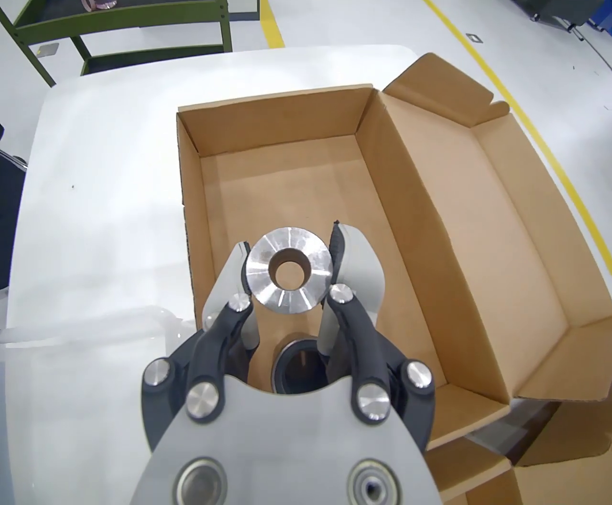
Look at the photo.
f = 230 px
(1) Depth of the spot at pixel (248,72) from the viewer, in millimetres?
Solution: 328 millimetres
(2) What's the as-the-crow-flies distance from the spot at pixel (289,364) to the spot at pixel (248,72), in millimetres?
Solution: 381 millimetres
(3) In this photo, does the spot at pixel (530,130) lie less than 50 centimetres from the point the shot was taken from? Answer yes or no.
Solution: no
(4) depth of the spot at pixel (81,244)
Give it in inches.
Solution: 9.3 inches
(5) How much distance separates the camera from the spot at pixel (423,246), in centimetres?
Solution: 21.5 centimetres
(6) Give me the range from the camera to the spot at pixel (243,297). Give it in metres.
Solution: 0.090 metres
